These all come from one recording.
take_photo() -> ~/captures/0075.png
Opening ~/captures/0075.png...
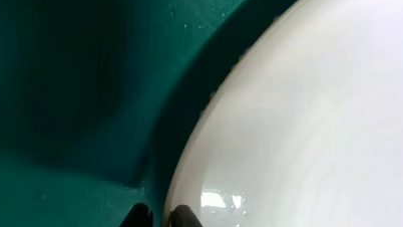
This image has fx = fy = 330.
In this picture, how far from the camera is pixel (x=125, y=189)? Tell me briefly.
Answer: Estimated at 0.108m.
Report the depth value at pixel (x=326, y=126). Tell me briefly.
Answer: Around 0.108m.
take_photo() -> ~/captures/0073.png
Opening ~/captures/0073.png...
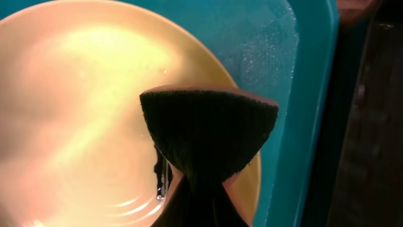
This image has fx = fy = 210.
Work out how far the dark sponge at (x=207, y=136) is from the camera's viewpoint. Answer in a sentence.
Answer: I'd say 0.077m.
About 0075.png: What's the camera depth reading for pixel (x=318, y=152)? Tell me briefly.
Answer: 0.111m or so.
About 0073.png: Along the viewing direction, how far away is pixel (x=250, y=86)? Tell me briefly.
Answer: Estimated at 0.128m.
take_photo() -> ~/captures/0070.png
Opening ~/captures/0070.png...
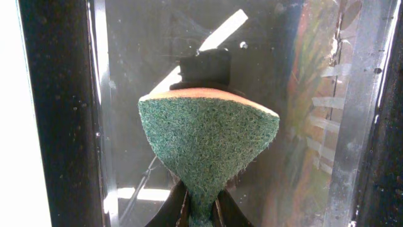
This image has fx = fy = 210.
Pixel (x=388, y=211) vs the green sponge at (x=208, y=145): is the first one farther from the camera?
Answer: Yes.
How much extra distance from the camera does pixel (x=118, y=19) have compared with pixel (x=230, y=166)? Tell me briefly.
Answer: Around 0.037m, I think.
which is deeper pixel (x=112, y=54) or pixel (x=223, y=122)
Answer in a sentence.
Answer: Pixel (x=112, y=54) is the farther one.
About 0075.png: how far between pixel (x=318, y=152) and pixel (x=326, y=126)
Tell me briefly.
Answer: roughly 0.009m
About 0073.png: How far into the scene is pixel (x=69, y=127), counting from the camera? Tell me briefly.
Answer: Roughly 0.132m.
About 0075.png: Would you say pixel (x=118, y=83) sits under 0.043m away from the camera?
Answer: No.
